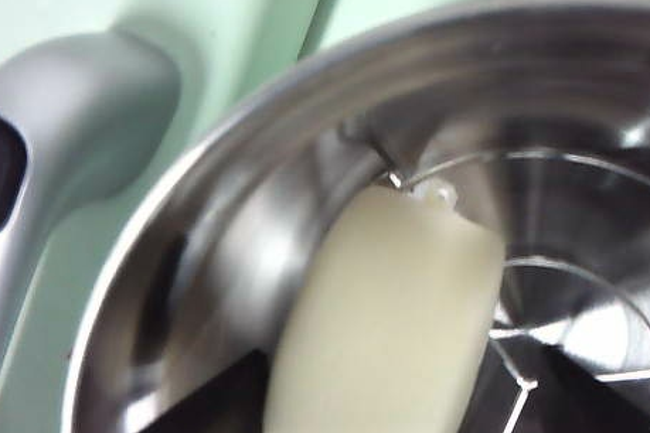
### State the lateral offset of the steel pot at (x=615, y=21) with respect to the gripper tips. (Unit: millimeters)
right 27mm

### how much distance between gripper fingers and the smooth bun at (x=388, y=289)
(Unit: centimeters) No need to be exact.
3cm

